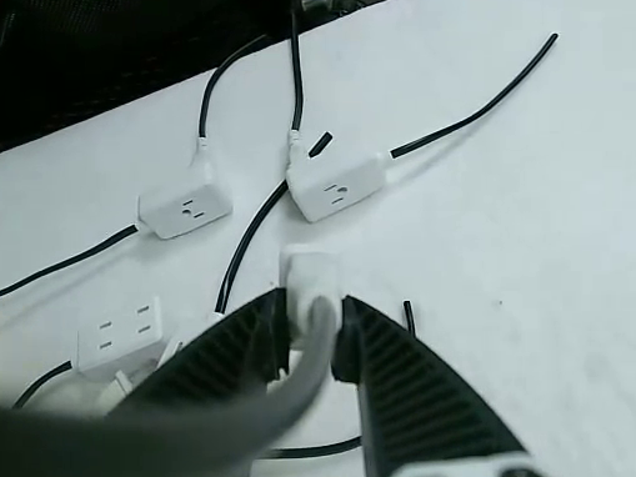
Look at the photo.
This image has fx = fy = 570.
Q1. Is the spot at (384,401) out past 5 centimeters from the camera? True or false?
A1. true

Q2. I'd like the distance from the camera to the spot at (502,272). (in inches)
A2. 10.4 inches

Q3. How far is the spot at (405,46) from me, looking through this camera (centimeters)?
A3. 36.4 centimeters

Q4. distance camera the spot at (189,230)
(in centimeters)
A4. 33.6 centimeters

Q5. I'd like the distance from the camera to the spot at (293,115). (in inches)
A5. 14.3 inches

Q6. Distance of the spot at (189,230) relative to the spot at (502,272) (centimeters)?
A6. 17.8 centimeters

